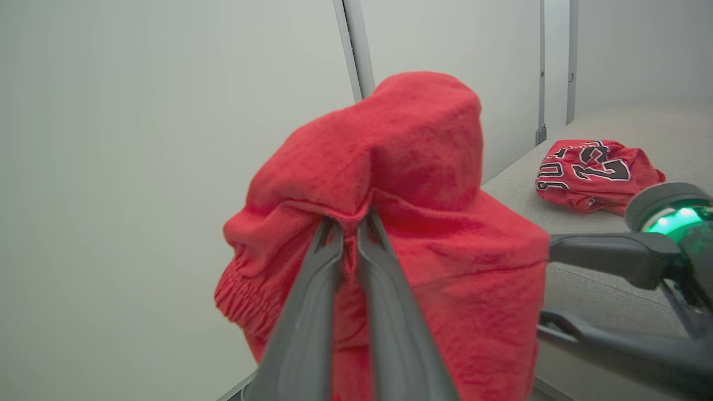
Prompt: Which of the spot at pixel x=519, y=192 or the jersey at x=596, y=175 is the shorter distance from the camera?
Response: The jersey at x=596, y=175 is closer to the camera.

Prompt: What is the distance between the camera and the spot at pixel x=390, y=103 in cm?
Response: Close to 9.8 cm.

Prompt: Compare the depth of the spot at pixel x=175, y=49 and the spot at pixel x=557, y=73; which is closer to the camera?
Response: The closer one is the spot at pixel x=175, y=49.

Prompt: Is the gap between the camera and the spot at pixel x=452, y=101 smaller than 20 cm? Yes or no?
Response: yes

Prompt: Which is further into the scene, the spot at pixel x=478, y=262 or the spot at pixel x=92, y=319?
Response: I think the spot at pixel x=92, y=319.

